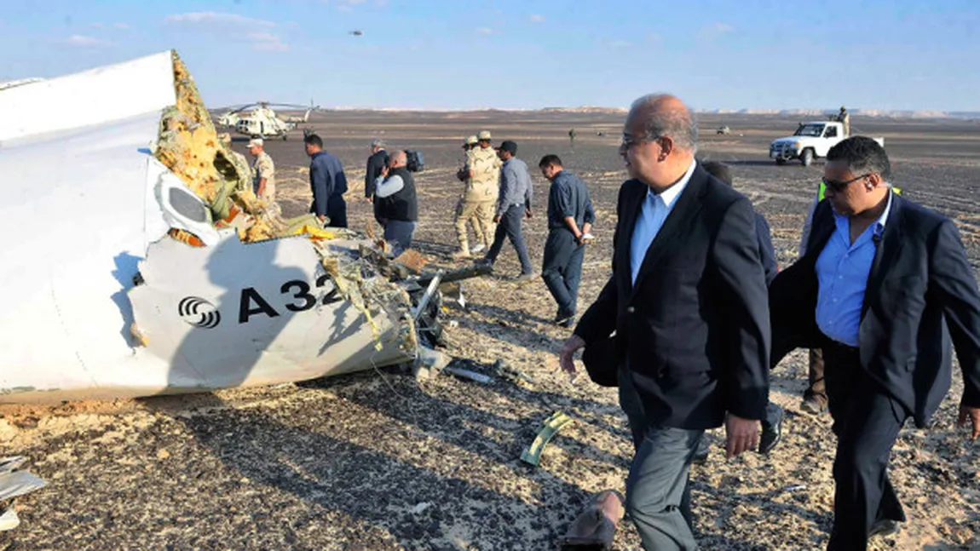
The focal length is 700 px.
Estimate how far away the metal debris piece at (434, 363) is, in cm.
608.6
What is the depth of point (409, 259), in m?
7.057
